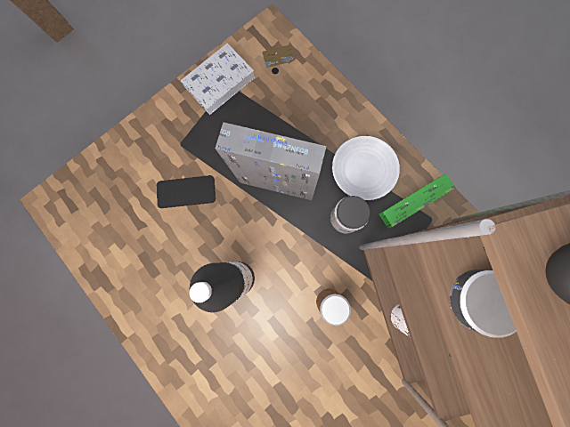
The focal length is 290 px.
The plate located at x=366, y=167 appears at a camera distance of 788 millimetres.
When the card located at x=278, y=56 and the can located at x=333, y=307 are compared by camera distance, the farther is the card.
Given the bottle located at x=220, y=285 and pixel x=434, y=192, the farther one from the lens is pixel x=434, y=192.
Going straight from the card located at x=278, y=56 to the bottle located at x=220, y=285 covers 690 millimetres.
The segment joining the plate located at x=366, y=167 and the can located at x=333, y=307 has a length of 383 millimetres.
